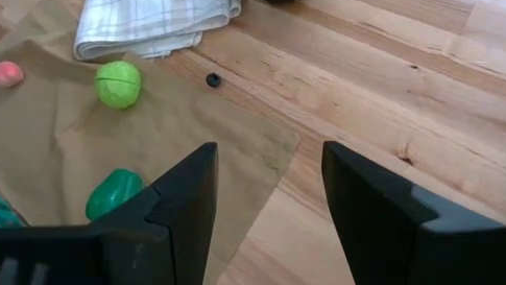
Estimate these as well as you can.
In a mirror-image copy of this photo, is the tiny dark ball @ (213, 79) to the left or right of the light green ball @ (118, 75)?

Left.

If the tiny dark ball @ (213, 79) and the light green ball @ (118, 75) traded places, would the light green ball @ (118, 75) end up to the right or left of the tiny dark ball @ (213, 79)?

Right.

